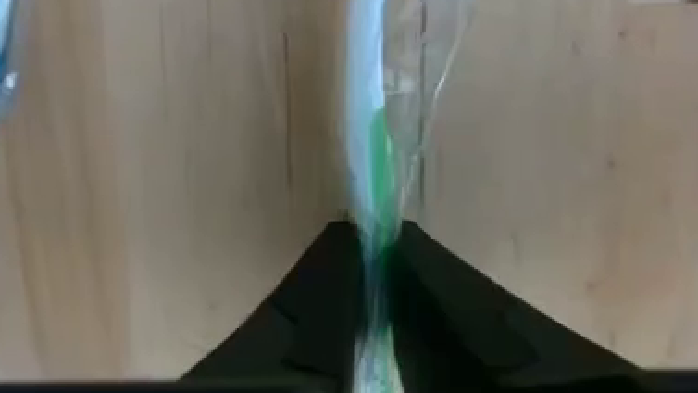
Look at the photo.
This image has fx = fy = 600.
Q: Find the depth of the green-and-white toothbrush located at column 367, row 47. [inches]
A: 3
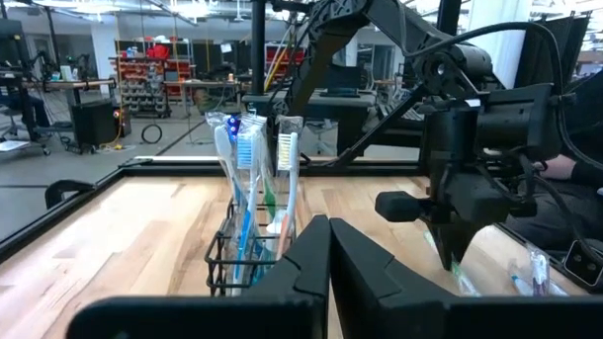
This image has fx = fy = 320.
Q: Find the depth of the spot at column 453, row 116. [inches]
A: 14
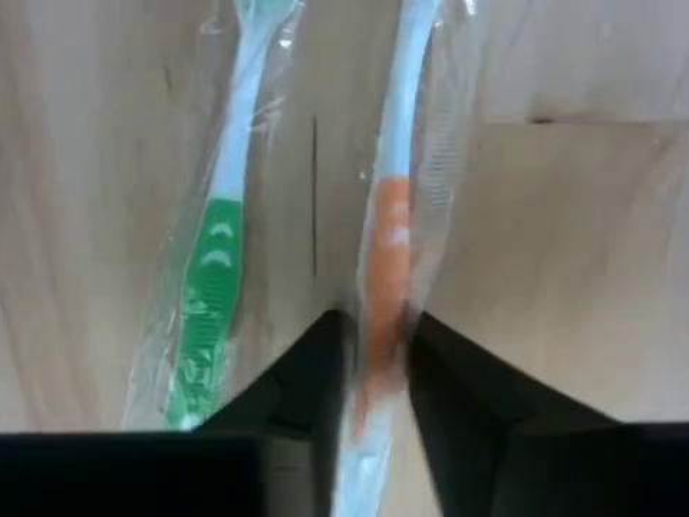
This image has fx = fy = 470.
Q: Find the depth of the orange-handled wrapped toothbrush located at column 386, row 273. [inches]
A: 4
